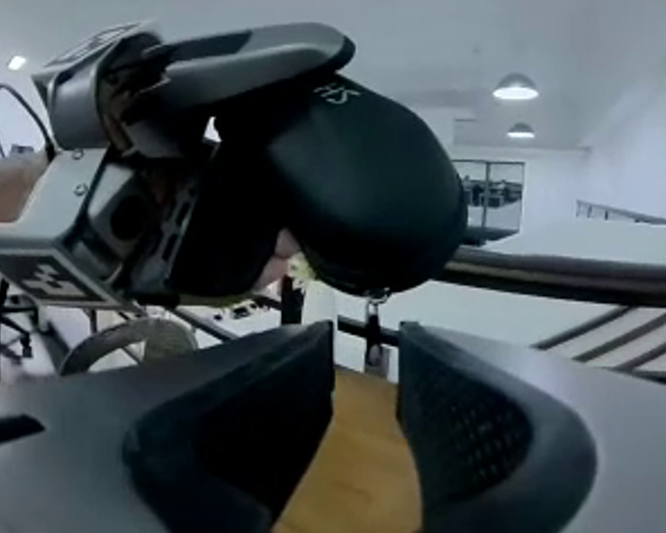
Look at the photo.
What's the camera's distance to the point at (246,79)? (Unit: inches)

4.6

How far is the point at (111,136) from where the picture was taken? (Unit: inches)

4.8

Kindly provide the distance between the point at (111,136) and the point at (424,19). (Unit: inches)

178.0

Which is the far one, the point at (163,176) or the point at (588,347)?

point at (588,347)

